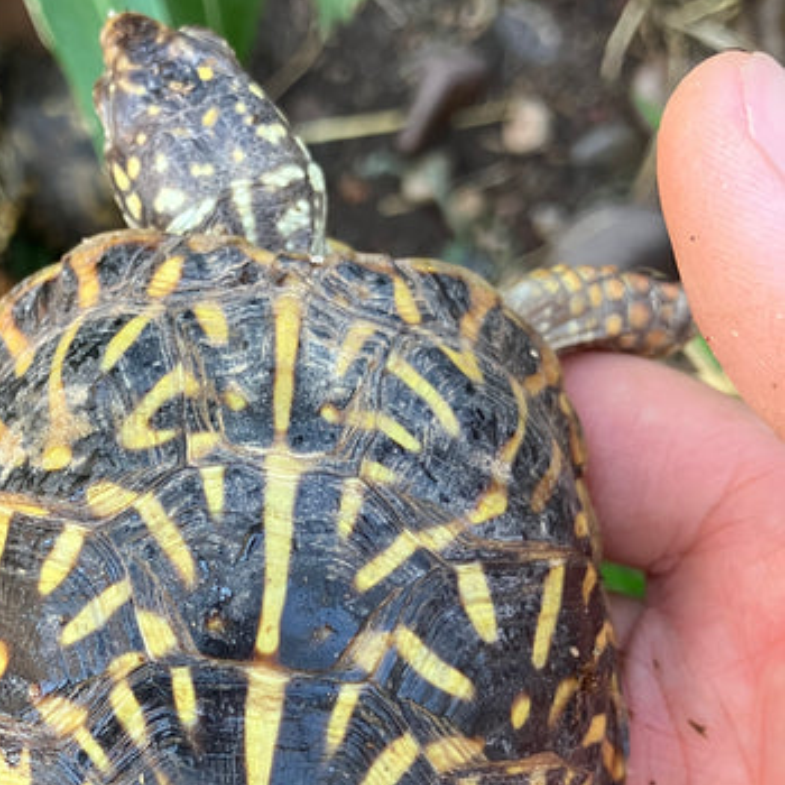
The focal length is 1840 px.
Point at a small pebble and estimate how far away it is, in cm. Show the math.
Position in the image: (442, 93)
Edges: (400, 151), (474, 48)
Span in the image = sqrt((474 - 400)**2 + (151 - 48)**2) = 127 px
Physical span ~ 3.0 cm
Distance = focal length * physical span / span in the image = 1840 * 3.0 / 127 = 43.5 cm
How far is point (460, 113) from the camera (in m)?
0.440
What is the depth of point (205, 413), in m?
0.262
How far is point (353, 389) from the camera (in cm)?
26.6
